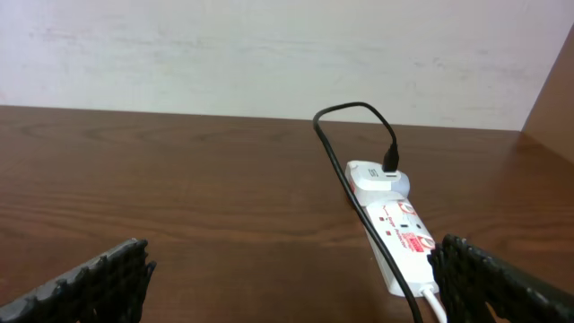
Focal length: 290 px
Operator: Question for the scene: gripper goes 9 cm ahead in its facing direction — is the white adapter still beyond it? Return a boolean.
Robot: true
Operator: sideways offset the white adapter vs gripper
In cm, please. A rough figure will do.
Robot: right: 11 cm
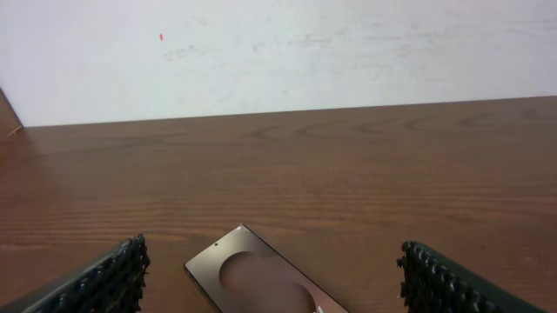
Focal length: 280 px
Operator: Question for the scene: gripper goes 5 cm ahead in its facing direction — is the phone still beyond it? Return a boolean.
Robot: true
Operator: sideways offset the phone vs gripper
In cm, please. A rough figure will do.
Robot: left: 3 cm
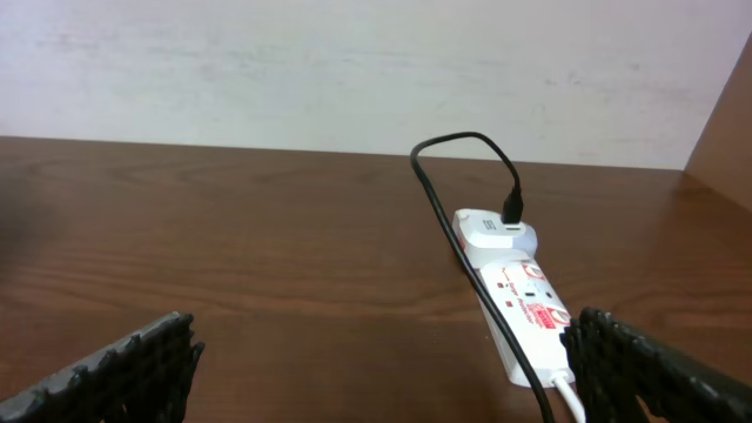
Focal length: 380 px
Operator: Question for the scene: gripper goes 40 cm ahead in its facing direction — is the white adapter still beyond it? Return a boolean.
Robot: false
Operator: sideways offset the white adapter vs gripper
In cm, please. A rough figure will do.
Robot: right: 11 cm
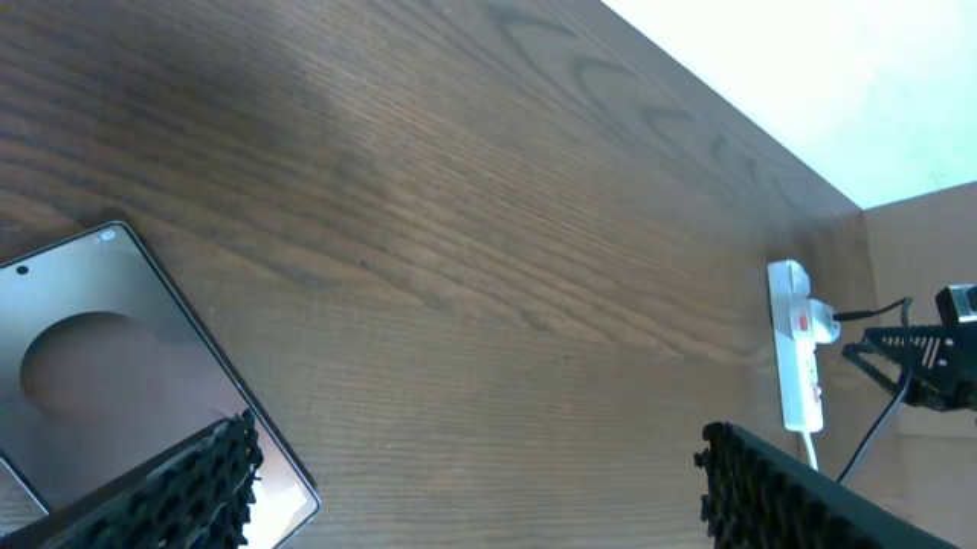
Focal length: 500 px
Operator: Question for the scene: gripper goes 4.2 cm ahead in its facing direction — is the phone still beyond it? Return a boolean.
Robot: true
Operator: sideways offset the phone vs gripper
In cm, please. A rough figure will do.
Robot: left: 15 cm
